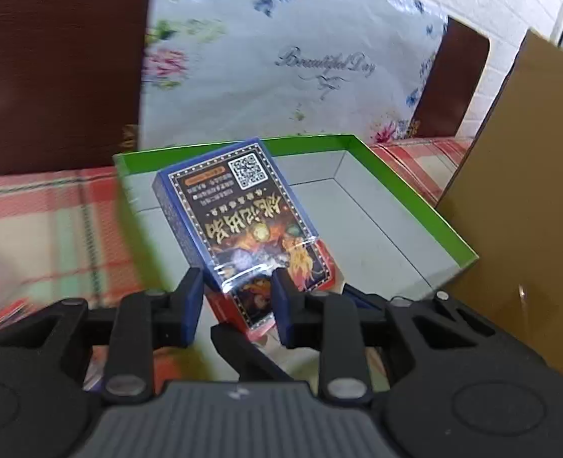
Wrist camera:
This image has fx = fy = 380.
[request] Say the depth of the card pack @ (x=241, y=212). (in m) Use a full sentence.
[reply] From where the picture was taken, the card pack @ (x=241, y=212) is about 0.143 meters away.
[request] Compare the depth of the green-rimmed box @ (x=412, y=192) and the brown cardboard sheet @ (x=557, y=207); which is closer to the camera? Use a full sentence.
[reply] Between the green-rimmed box @ (x=412, y=192) and the brown cardboard sheet @ (x=557, y=207), the lens is nearest to the brown cardboard sheet.
[request] Pixel (x=303, y=238) — depth, in m? Use a full sentence.
[reply] The distance from the camera to pixel (x=303, y=238) is 0.153 meters.
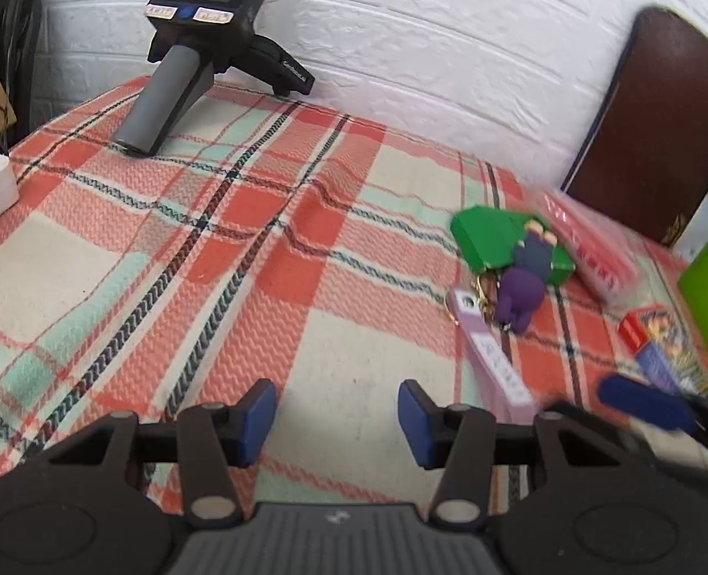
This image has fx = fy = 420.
[request] Say the depth of the colourful card box @ (x=660, y=348). (in m) Use a full sentence.
[reply] From where the picture was taken, the colourful card box @ (x=660, y=348) is about 0.223 meters away.
[request] Compare the depth of the pale purple strap tag @ (x=493, y=356) and the purple figure keychain @ (x=524, y=281); which is closer to the camera? Use a full sentence.
[reply] Between the pale purple strap tag @ (x=493, y=356) and the purple figure keychain @ (x=524, y=281), the lens is nearest to the pale purple strap tag.
[request] The green case @ (x=485, y=236) — depth, in m? Use a full sentence.
[reply] The distance from the camera to the green case @ (x=485, y=236) is 0.254 meters.
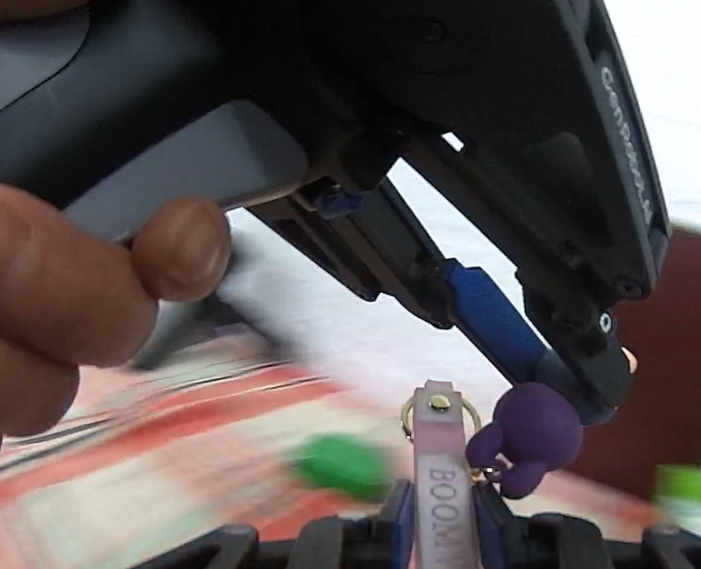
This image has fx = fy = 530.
[request] Say the depth of the pink strap tag @ (x=447, y=521). (in m) Use a full sentence.
[reply] From where the picture was taken, the pink strap tag @ (x=447, y=521) is about 0.116 meters away.
[request] Compare the depth of pixel (x=380, y=324) and pixel (x=304, y=468); which is closer to the camera? Use a full sentence.
[reply] Between pixel (x=380, y=324) and pixel (x=304, y=468), the lens is nearest to pixel (x=304, y=468).
[request] Pixel (x=399, y=366) — depth, in m? Use a full sentence.
[reply] The distance from the camera to pixel (x=399, y=366) is 0.562 meters.
